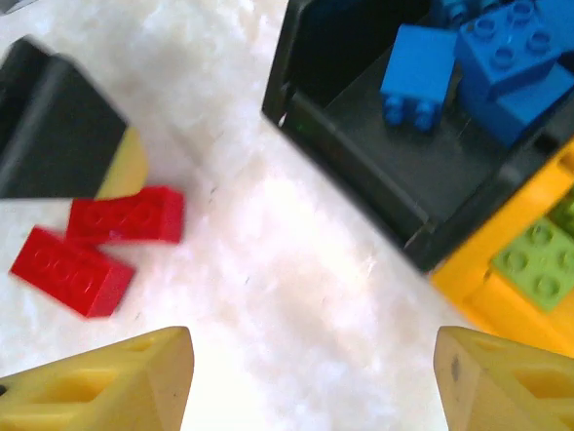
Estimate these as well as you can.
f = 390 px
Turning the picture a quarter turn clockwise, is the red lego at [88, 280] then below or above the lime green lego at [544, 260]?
above

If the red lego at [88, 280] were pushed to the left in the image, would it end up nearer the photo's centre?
no

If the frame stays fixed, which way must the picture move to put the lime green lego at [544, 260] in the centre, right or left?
left

